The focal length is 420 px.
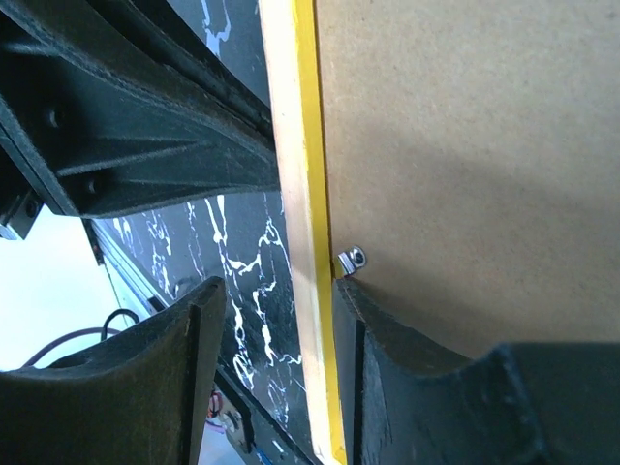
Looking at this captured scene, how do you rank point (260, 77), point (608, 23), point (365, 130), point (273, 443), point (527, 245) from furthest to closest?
point (273, 443)
point (260, 77)
point (365, 130)
point (527, 245)
point (608, 23)

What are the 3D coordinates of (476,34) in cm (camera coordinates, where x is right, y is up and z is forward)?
(3.3, 4.0, 8.5)

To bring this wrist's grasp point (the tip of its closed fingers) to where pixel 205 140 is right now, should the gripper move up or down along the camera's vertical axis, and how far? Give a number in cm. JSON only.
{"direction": "up", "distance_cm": 4.8}

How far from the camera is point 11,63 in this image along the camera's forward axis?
10.3 centimetres

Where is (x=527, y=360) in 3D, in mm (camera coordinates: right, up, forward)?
(17, -10, 34)

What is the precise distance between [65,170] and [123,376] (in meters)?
0.090

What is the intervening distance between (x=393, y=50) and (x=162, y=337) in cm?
8.5

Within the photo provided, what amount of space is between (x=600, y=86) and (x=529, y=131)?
13mm

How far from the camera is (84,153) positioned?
12.9cm

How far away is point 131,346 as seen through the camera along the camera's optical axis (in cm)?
8.2

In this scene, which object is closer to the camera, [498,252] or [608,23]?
[608,23]

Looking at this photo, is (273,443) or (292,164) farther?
(273,443)

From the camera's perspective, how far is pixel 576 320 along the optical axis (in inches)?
3.58

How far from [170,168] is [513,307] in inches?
4.46

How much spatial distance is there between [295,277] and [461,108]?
0.305ft

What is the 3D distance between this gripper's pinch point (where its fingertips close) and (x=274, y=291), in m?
0.076

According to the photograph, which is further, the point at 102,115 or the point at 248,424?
the point at 248,424

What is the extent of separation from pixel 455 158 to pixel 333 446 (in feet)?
0.506

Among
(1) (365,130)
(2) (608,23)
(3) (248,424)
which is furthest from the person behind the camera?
(3) (248,424)

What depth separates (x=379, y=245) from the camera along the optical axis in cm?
13.2

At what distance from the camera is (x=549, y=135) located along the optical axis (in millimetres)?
82

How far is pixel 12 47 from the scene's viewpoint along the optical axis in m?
0.099

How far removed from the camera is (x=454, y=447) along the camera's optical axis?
0.151ft

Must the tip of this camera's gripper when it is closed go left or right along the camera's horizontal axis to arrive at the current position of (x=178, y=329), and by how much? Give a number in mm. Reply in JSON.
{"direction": "left", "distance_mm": 17}

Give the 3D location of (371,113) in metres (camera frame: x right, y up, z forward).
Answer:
(0.017, 0.032, 0.114)

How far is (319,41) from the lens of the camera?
0.120 m

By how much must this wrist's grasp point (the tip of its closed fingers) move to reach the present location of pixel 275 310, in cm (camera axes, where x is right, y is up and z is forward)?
(-0.7, -2.4, 8.4)
